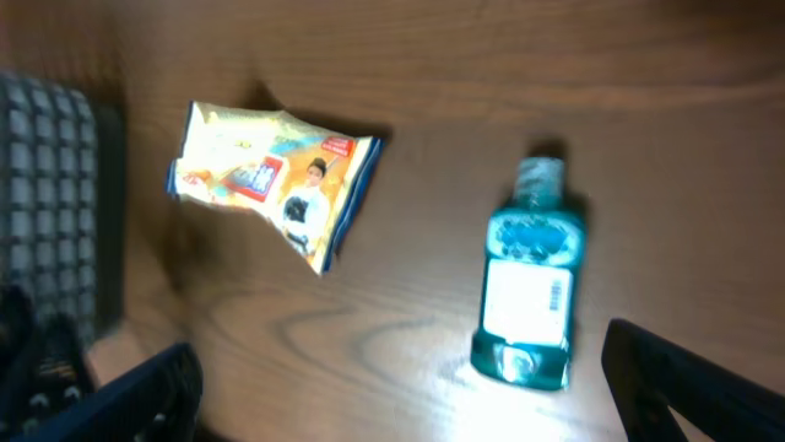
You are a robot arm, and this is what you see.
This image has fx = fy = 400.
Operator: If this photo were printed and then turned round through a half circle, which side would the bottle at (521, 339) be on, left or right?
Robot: left
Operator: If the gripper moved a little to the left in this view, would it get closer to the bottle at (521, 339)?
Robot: no
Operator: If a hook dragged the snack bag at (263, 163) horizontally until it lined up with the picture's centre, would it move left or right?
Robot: right
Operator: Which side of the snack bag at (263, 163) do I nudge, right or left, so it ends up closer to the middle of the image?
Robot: left
